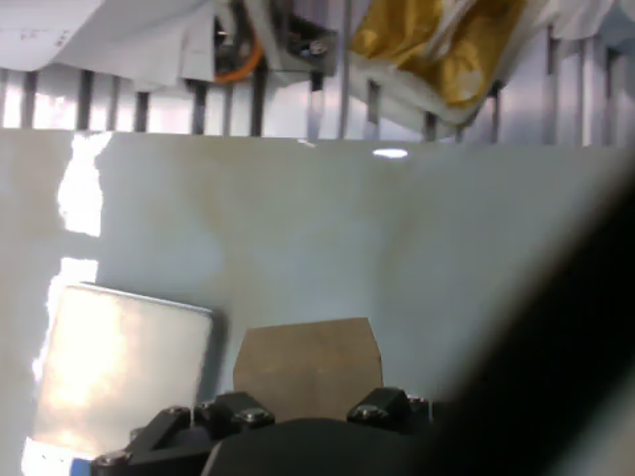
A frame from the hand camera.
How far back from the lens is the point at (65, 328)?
Estimated at 40.1 cm.
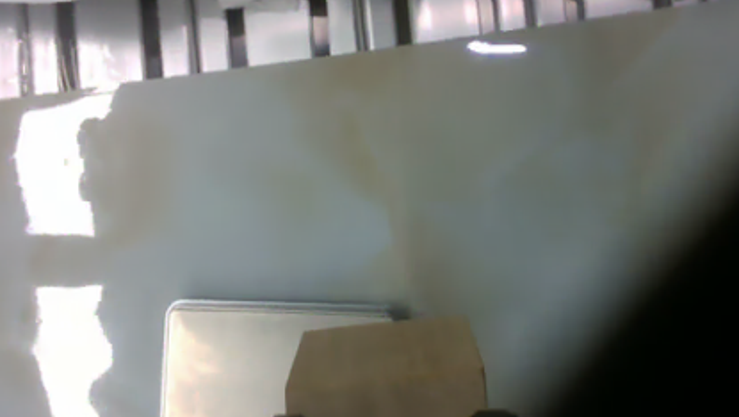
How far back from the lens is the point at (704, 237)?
Estimated at 35.9 cm.
